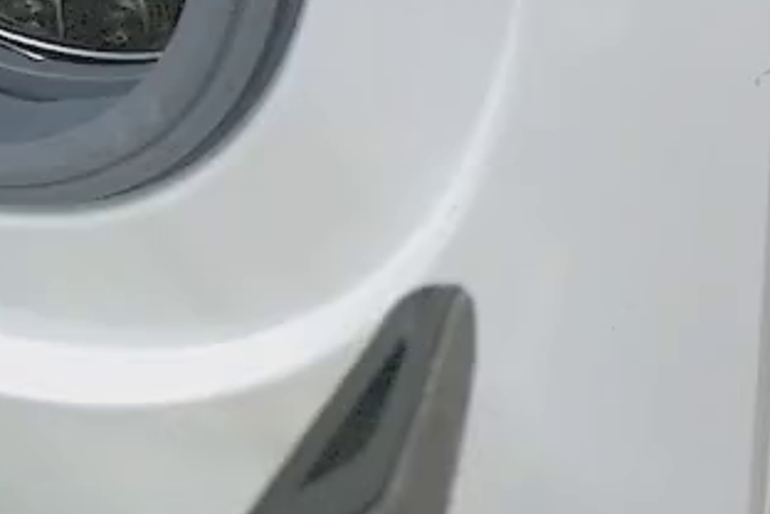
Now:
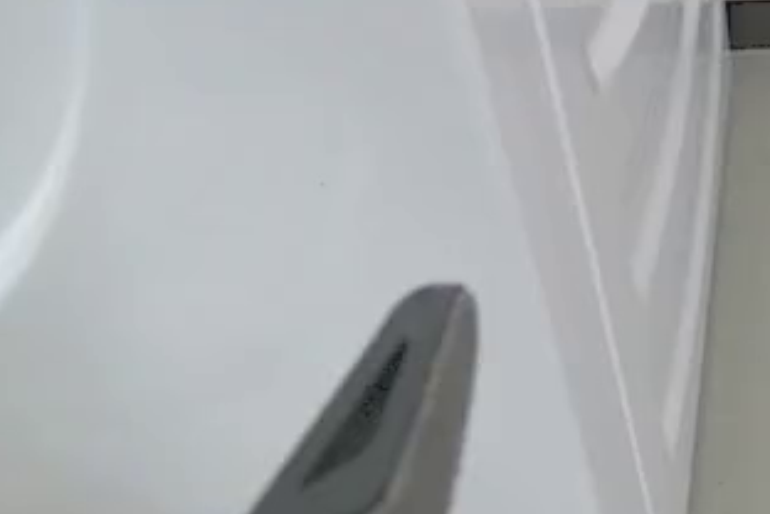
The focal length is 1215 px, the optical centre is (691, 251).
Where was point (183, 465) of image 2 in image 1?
hidden
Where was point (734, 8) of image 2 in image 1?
out of view
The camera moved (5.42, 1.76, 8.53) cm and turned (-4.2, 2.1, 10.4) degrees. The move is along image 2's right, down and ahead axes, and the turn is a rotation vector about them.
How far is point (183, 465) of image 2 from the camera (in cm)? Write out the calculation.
Same point in image 1: hidden, so can't triangulate
Depth by eye ≈ 39.4 cm
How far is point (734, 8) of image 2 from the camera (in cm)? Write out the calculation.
Same point in image 1: out of view, so can't triangulate
Depth by eye ≈ 87.6 cm
